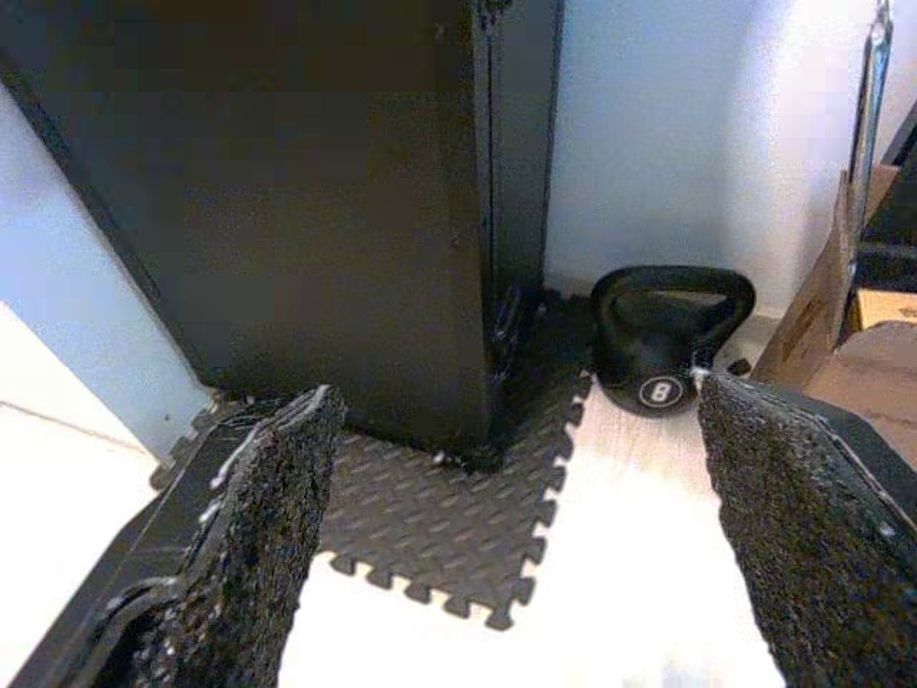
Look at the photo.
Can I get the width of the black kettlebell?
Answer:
Around 0.195 meters.
